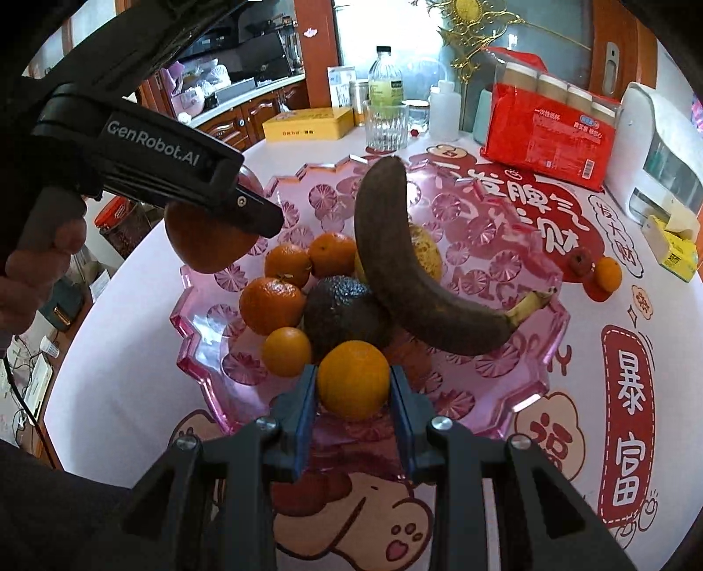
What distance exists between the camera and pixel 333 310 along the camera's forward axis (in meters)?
0.161

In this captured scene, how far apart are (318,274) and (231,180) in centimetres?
14.1

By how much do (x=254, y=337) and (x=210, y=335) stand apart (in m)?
0.033

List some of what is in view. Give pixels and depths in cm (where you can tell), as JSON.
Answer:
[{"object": "dark overripe banana", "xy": [396, 268], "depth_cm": 14.6}, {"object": "drinking glass", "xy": [387, 123]}, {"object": "white appliance", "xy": [664, 162]}, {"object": "avocado", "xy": [343, 307], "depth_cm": 16.0}, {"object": "yellow tin", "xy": [308, 125], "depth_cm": 45.6}, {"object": "small red fruit", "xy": [578, 261], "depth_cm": 22.2}]

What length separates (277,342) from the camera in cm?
14.9

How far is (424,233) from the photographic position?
0.620 feet

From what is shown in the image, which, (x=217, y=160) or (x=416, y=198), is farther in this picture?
(x=416, y=198)

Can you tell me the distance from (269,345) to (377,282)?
0.071 metres

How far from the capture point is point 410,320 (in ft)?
0.496

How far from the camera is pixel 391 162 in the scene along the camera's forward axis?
0.133m

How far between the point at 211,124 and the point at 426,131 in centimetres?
116.3

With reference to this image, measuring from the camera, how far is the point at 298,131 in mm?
470

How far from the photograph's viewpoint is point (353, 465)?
9.8 cm

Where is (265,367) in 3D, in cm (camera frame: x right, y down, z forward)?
(-5.5, 4.1, 16.0)

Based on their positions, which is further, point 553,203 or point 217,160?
point 553,203

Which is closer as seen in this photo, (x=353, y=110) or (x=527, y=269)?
(x=527, y=269)

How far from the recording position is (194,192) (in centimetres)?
7.4

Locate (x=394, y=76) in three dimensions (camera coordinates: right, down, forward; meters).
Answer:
(0.086, -0.459, 0.396)
